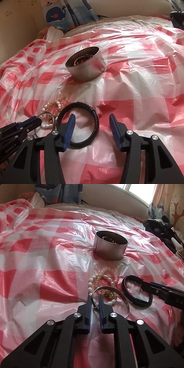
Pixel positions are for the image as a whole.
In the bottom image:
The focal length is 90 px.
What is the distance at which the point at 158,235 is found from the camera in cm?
57.5

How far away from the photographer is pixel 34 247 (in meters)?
0.16

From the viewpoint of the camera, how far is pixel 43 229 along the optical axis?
0.21m

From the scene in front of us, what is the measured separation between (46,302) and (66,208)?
759 millimetres

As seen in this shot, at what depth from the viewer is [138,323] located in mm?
62

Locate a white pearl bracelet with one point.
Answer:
(91,283)

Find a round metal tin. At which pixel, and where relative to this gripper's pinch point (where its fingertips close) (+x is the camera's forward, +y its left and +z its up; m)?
(110, 250), offset (0.079, -0.045, 0.099)

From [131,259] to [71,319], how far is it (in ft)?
0.78

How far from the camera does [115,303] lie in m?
0.14

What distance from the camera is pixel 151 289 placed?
13.6 centimetres

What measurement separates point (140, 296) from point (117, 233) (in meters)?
0.20

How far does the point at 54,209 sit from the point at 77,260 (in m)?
0.45

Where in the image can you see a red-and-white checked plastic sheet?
[37, 255]

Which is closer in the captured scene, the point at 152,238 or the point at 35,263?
the point at 35,263

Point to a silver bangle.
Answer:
[117,292]

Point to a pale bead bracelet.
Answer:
(108,270)

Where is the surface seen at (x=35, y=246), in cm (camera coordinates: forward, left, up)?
(15.8, 12.8, 6.7)

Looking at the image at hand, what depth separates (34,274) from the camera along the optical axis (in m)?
0.12

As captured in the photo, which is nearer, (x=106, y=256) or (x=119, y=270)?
(x=119, y=270)

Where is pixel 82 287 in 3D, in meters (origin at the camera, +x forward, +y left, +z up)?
(0.139, 0.015, -0.019)

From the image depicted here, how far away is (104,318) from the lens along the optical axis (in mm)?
77

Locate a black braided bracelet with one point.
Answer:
[136, 303]

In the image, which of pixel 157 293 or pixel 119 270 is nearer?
pixel 157 293
